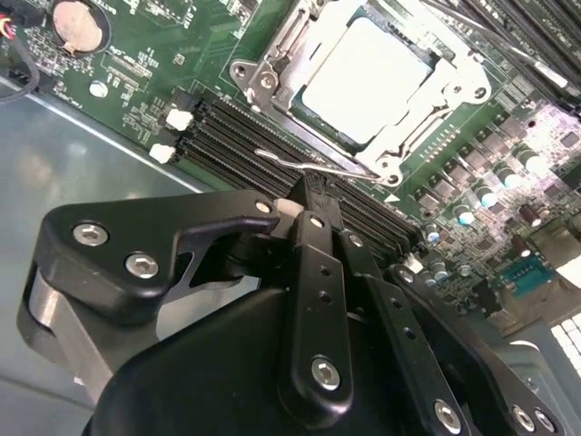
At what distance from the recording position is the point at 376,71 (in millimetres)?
151

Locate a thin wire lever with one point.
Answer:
(300, 165)

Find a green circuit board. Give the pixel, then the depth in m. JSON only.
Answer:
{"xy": [137, 86], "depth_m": 0.170}

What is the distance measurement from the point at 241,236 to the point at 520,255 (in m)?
0.175

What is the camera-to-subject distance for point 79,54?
15.6 cm

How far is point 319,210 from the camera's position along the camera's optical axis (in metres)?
0.133

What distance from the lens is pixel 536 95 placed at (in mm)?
161

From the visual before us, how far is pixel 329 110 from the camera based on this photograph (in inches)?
6.39

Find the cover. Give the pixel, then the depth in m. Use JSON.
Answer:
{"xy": [442, 99], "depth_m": 0.163}

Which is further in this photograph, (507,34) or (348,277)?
(507,34)

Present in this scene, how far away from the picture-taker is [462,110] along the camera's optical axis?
16.7 centimetres

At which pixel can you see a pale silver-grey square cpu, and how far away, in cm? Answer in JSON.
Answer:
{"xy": [368, 76], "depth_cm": 15.3}

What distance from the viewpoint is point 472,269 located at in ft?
0.737

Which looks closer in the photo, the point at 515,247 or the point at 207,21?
the point at 207,21

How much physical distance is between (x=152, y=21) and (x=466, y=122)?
14.9 centimetres

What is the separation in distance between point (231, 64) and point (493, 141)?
0.414 ft

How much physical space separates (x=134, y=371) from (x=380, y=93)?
0.469ft

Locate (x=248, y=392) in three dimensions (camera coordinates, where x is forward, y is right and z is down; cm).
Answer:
(6.0, -0.7, 3.0)

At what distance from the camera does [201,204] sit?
3.80 inches

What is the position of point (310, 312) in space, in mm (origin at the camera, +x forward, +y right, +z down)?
(75, 4, 20)

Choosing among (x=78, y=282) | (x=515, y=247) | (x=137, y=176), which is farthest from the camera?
(x=515, y=247)
